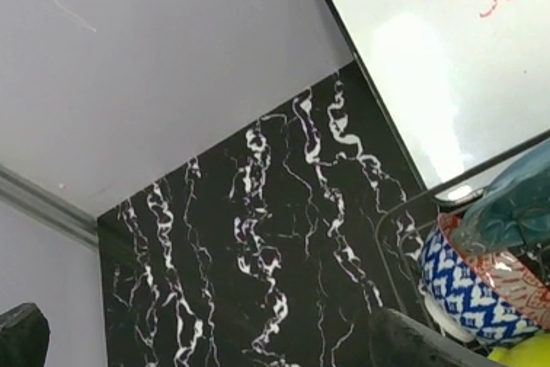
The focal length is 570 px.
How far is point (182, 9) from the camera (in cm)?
58.4
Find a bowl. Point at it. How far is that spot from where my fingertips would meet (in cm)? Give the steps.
Where the fingertips would meet: at (207, 316), depth ≈ 14.9 cm
Bowl: at (492, 296), depth ≈ 36.8 cm
Forward = object depth - fingertip depth = 36.8 - 14.9 = 21.9 cm
Right of the fingertips ≈ 18.3 cm
Down from the fingertips ≈ 1.6 cm
Straight-line distance = √(forward² + right² + down²) = √(21.9² + 18.3² + 1.6²) = 28.6 cm
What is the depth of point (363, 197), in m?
0.598
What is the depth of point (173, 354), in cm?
65.8
